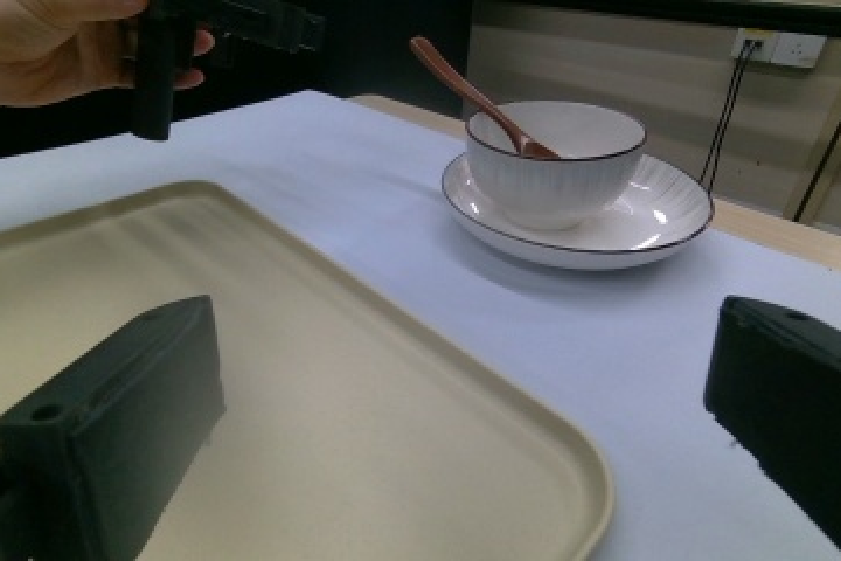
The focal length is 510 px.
If the robot picked up the tray at column 386, row 456, would it need to carry it left or right to reach the bowl at column 547, row 192? Right.
Is the 60 mm finger gap wide enough to fit the bowl at column 547, row 192? No.
Picture-wise, does getting the bowl at column 547, row 192 to the tray at column 386, row 456 require moving it down or up? Down.
